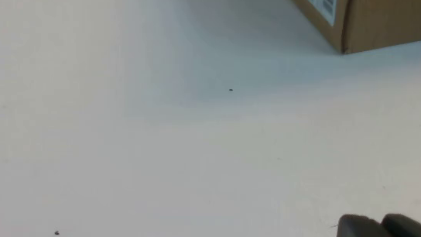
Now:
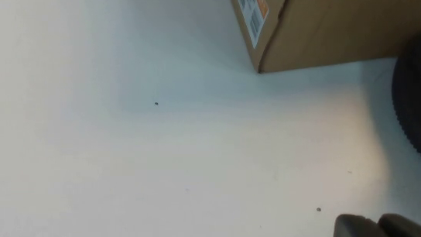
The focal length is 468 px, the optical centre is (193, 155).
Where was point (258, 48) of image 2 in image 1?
[336, 20]
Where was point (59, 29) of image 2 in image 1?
[124, 46]
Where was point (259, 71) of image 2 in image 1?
[342, 49]
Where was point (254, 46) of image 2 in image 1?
[331, 24]
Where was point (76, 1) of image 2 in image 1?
[140, 25]
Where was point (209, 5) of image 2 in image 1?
[275, 13]
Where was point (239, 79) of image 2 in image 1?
[320, 61]
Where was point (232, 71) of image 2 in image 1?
[311, 56]
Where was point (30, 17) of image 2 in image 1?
[97, 40]
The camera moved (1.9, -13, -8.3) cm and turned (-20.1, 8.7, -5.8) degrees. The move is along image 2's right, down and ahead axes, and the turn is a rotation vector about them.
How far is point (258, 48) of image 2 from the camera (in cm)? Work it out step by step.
Same point in image 1: (336, 20)
Lens distortion: small
Corrected for the turn = (336, 20) rotated by (20.1, -8.7, 5.8) degrees = (302, -162)
Disparity in y = -162 - 48 = -210 px
Pixels from centre = -162 - 155 = -317 px
Depth = (focal length * move down - pixels from centre * move ahead) / disparity = (468 * (-13) - (-317) * (-8.3)) / (-210) = (-6084 - 2631.1) / (-210) = -8715.1 / (-210) = 41.5 cm
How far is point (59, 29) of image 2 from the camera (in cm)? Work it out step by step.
Same point in image 1: (124, 46)
Lens distortion: small
Corrected for the turn = (124, 46) rotated by (20.1, -8.7, 5.8) degrees = (53, -172)
Disparity in y = -172 - 29 = -201 px
Pixels from centre = -172 - 155 = -327 px
Depth = (focal length * move down - pixels from centre * move ahead) / disparity = (468 * (-13) - (-327) * (-8.3)) / (-201) = (-6084 - 2714.1) / (-201) = -8798.1 / (-201) = 43.8 cm
